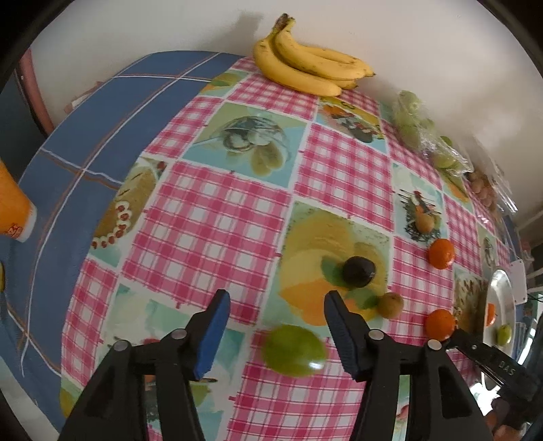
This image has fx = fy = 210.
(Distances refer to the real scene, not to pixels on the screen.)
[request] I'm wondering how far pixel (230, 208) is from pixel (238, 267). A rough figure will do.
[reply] 54mm.
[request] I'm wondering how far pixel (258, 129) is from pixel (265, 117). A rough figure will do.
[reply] 26mm.
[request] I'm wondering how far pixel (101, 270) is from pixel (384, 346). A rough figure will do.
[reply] 208mm.
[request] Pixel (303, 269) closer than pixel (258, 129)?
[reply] Yes.
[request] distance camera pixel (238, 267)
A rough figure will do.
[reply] 164mm.
